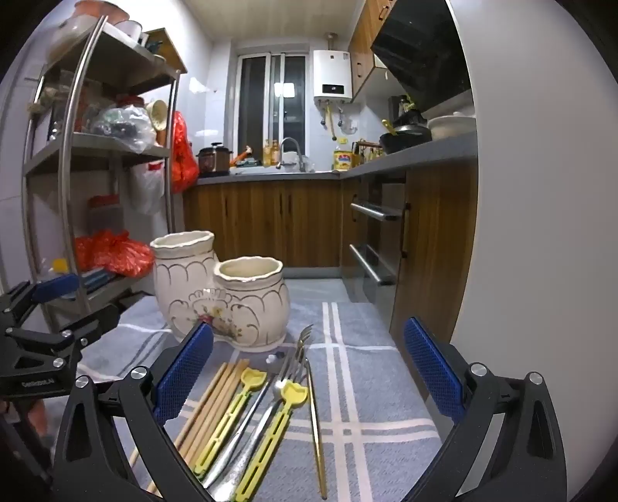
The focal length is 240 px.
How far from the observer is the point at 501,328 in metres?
0.150

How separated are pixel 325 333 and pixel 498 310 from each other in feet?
0.691

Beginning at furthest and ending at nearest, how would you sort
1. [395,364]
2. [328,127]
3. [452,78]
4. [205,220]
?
[328,127], [205,220], [452,78], [395,364]

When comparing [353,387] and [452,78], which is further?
[452,78]

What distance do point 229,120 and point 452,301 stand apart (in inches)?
92.61

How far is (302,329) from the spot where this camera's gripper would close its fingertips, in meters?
0.193

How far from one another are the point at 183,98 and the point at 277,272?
1.917m

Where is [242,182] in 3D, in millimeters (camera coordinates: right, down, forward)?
(-476, -511, 1586)

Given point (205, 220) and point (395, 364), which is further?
point (205, 220)

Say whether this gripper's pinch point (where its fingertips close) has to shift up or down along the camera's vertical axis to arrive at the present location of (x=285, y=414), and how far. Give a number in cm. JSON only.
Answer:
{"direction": "down", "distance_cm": 10.1}

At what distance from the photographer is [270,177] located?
5.172 ft

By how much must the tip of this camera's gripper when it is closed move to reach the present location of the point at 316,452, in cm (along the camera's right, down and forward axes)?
(0.4, 11.4, 0.6)

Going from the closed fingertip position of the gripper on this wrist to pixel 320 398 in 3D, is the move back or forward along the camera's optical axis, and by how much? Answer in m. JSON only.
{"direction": "forward", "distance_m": 0.066}

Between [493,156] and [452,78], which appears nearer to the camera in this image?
[493,156]

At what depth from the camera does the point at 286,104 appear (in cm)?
204.3

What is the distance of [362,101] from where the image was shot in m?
1.771

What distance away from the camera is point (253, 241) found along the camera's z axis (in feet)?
5.615

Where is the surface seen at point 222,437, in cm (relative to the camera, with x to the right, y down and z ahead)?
(-7.0, 14.6, 13.9)

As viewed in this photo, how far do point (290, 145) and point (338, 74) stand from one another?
84.2 centimetres

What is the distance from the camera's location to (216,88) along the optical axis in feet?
5.610

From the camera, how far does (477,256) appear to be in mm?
194

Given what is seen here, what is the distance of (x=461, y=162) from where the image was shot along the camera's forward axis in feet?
1.107

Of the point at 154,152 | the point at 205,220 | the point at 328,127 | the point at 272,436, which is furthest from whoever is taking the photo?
the point at 328,127

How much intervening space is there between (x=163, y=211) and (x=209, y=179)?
1.378ft

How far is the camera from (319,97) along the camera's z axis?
1.799m

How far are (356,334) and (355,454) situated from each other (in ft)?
0.568

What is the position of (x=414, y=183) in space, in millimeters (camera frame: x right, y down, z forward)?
(266, -183, 545)
